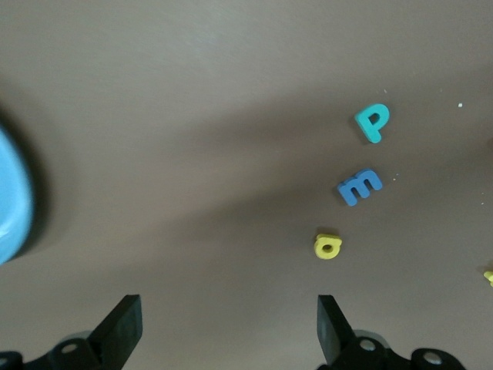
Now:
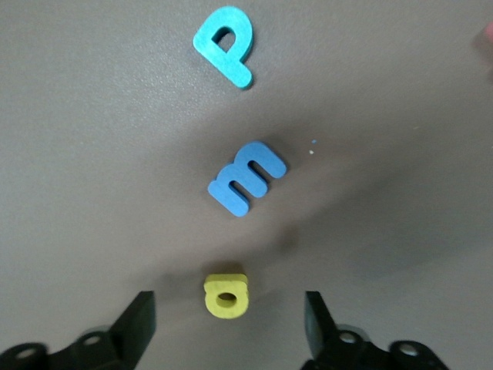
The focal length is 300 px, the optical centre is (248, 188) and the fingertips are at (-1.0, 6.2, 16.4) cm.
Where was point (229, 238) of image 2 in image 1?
[339, 216]
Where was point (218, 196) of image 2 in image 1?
[343, 194]
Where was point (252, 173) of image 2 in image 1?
[364, 185]
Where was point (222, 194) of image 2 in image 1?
[346, 193]
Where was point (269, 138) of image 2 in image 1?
[378, 169]
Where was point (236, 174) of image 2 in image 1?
[356, 184]
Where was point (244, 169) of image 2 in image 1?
[361, 182]
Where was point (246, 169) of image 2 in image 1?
[362, 182]
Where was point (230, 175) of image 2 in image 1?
[353, 184]
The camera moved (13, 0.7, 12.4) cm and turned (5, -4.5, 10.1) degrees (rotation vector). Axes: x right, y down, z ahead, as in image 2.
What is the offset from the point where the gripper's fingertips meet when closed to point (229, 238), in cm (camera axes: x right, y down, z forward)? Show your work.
In image 1: (339, 216)
Lens distortion: small
Corrected for the turn = (339, 216) rotated by (-5, 4.5, -10.1) degrees = (372, 224)
Shift in x = 372 - 229 = 143 px
Pixels from centre = 372 - 248 = 124 px
Depth = (focal length · move right - pixels from centre · move ahead) / shift = (300 · 13 - 124 · 12.4) / 143 = (3900 - 1537.6) / 143 = 2362.4 / 143 = 16.5 cm
Right of the camera = (x - centre x) · depth / focal length = (229 - 248) · 16.5 / 300 = -1.0 cm
Down from the camera = (y - centre y) · depth / focal length = (238 - 188) · 16.5 / 300 = 2.8 cm
Offset = (right, down, depth) - fingertips = (-1.0, 2.8, 16.5) - (-1.0, 6.2, 16.4) = (0.0, -3.4, 0.1) cm
Would the fingertips close on that exact spot? no
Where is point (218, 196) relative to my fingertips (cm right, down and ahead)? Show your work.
In image 1: (343, 194)
Lens distortion: small
Corrected for the turn = (343, 194) rotated by (-5, 4.5, -10.1) degrees = (372, 201)
Shift in x = 372 - 218 = 154 px
Pixels from centre = 372 - 248 = 124 px
Depth = (focal length · move right - pixels from centre · move ahead) / shift = (300 · 13 - 124 · 12.4) / 154 = (3900 - 1537.6) / 154 = 2362.4 / 154 = 15.3 cm
Right of the camera = (x - centre x) · depth / focal length = (218 - 248) · 15.3 / 300 = -1.5 cm
Down from the camera = (y - centre y) · depth / focal length = (196 - 188) · 15.3 / 300 = 0.4 cm
Offset = (right, down, depth) - fingertips = (-1.5, 0.4, 15.3) - (-1.0, 6.2, 16.4) = (-0.5, -5.8, -1.1) cm
Would the fingertips close on that exact spot? no
